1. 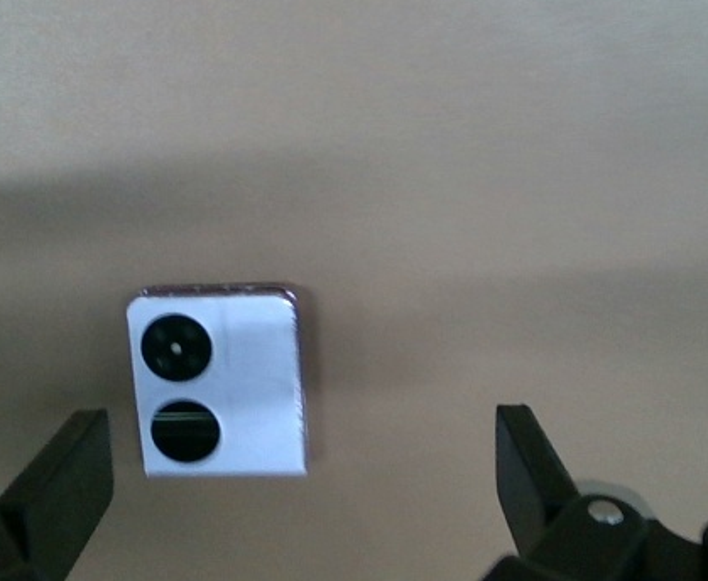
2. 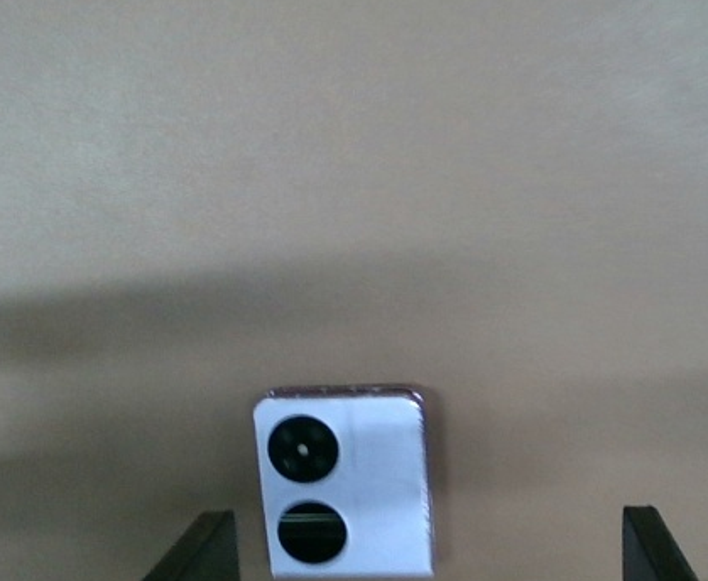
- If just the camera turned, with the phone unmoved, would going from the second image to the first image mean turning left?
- No.
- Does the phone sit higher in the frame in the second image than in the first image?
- No.
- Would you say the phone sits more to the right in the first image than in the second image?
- No.
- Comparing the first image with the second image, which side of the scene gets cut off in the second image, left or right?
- Right.
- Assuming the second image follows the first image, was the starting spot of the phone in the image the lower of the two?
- No.
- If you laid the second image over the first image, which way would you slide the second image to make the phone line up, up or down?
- Up.
